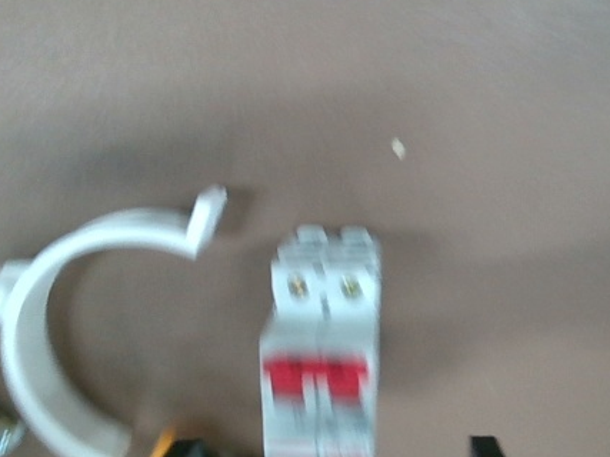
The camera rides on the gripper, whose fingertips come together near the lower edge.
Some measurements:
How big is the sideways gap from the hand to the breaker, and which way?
left 0.6 cm

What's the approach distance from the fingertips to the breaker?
1.5 cm

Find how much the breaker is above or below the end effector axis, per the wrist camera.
up 3.2 cm

